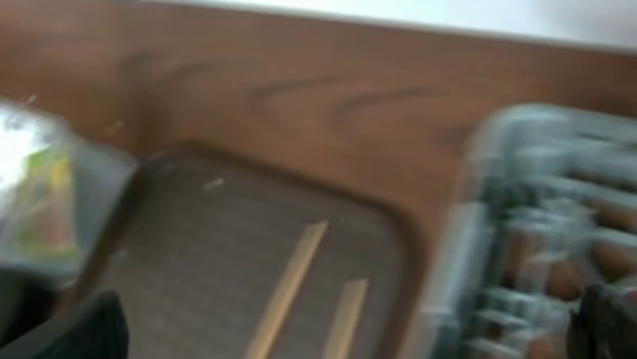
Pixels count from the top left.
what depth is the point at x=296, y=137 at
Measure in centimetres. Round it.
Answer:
48 centimetres
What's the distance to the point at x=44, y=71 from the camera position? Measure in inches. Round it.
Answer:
26 inches
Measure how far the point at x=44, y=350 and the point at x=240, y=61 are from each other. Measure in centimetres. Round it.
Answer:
49 centimetres
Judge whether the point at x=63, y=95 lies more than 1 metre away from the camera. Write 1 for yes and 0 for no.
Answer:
0
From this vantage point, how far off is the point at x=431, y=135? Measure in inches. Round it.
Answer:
17 inches
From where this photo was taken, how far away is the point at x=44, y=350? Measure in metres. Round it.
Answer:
0.07 metres
